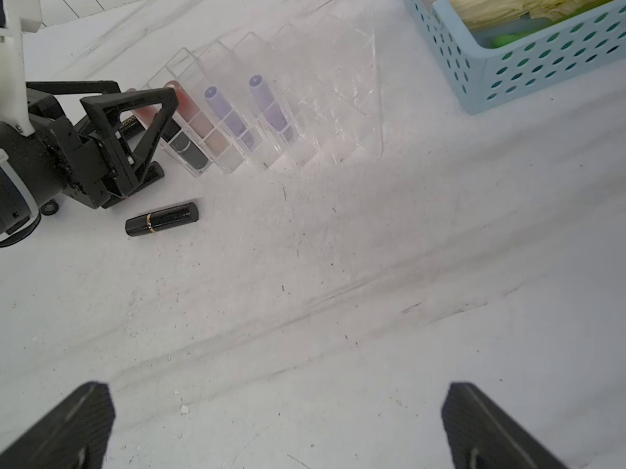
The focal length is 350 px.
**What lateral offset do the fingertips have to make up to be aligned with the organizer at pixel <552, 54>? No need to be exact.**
right 8 inches

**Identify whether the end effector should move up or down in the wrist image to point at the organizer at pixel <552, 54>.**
up

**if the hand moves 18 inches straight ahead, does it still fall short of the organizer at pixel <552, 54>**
no

